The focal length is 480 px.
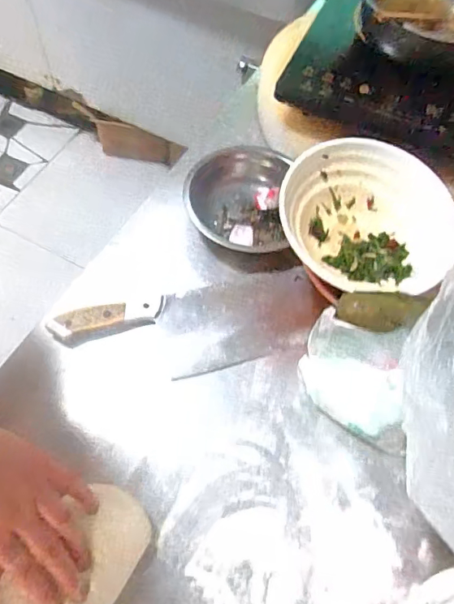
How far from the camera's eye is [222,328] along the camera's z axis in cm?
53.3

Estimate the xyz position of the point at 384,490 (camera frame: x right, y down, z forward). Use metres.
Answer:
(0.149, 0.179, 0.470)

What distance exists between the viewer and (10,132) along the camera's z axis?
1.744 metres

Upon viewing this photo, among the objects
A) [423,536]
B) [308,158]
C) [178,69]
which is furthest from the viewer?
[178,69]

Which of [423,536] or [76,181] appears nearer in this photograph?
[423,536]

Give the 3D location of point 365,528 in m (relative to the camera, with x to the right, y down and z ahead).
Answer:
(0.127, 0.209, 0.458)

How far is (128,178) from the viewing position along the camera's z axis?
1651 mm

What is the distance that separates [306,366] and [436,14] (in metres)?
0.529

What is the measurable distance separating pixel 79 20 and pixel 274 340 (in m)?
1.146

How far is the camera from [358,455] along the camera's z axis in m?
0.483

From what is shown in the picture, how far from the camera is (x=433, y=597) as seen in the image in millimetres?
371

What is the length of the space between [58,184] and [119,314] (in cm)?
129.4

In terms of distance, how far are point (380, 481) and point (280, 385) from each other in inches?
5.12

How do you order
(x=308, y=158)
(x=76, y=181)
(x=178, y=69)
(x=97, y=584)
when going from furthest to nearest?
(x=76, y=181) > (x=178, y=69) > (x=308, y=158) > (x=97, y=584)

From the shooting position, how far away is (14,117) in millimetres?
1773

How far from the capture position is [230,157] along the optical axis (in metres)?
0.626

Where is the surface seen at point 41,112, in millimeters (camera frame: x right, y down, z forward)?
(-726, -742, 1789)

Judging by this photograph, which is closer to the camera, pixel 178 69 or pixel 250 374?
pixel 250 374

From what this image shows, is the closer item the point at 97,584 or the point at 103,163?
the point at 97,584

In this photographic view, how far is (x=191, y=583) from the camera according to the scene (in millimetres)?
427

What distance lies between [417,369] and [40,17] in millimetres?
1428

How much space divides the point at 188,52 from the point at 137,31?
5.64 inches

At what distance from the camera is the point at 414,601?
0.371 m
